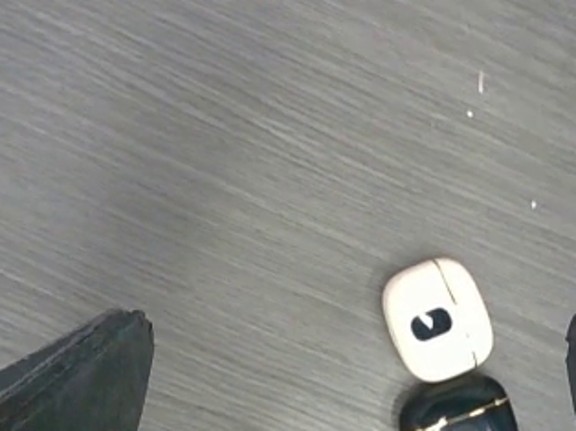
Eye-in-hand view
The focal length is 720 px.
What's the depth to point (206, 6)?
35.7 centimetres
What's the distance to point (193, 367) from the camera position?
33.2 centimetres
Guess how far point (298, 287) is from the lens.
33.9 centimetres
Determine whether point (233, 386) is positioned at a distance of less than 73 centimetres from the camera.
Yep
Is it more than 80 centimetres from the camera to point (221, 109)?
Nope
